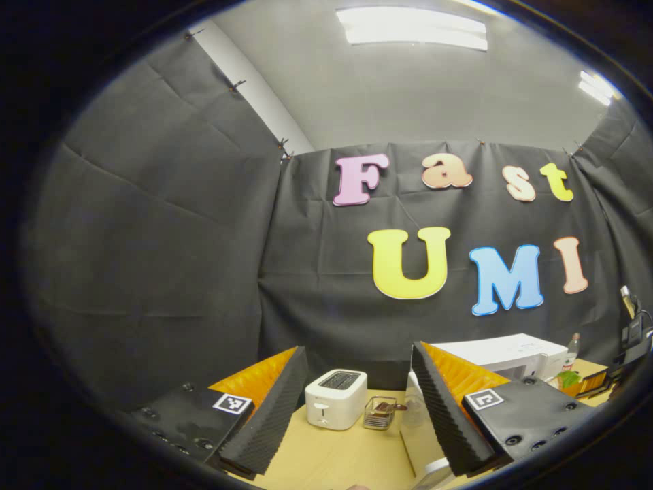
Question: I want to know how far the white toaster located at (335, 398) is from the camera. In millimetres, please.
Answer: 414

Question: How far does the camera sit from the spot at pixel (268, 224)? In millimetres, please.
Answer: 1075

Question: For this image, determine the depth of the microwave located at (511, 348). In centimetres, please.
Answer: 37.6

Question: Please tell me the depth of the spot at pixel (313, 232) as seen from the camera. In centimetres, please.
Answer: 101.7

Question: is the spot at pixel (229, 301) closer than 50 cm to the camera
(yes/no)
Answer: No

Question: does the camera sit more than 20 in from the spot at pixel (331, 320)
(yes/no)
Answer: Yes

